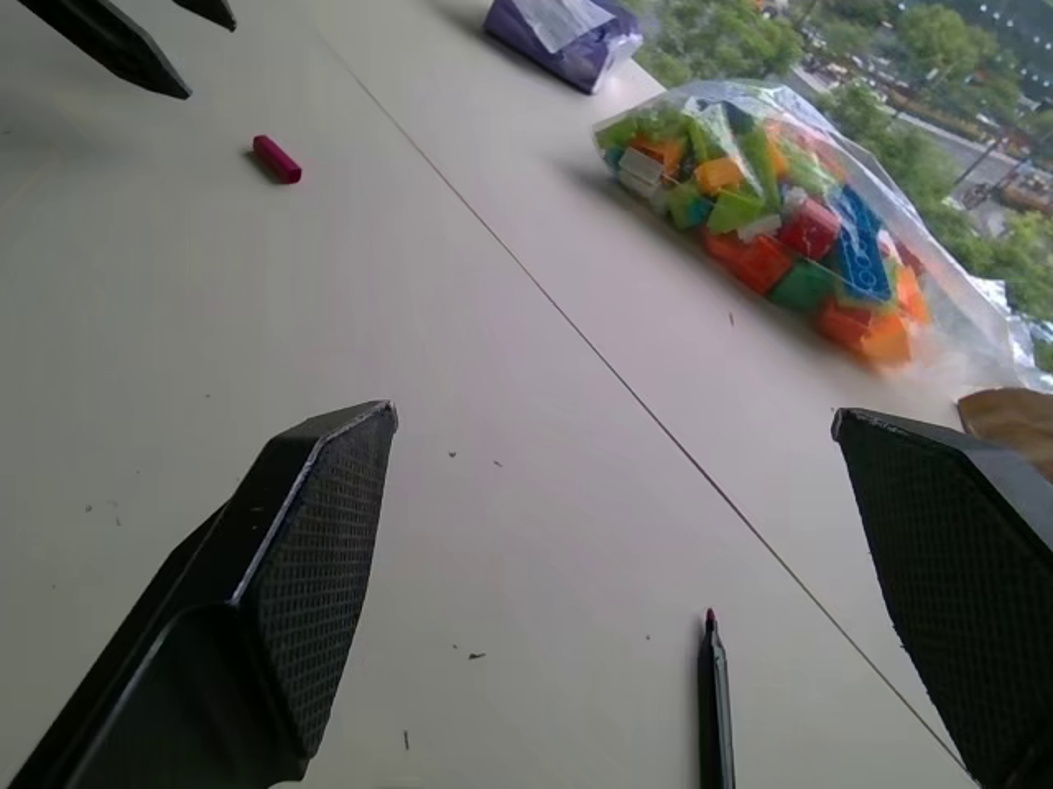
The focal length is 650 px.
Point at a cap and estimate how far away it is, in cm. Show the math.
Position in the image: (278, 156)
Opposite edges: (253, 140), (296, 183)
Size in the image = √((296 - 253)² + (183 - 140)²) = 61 px
Actual size ≈ 3.1 cm
Depth = focal length · actual size / size in the image = 650 · 3.1 / 61 = 33.0 cm
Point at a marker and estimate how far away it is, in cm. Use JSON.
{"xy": [714, 707], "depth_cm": 22.3}
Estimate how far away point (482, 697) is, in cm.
19.5
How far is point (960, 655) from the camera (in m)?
0.072
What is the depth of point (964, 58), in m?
1.091
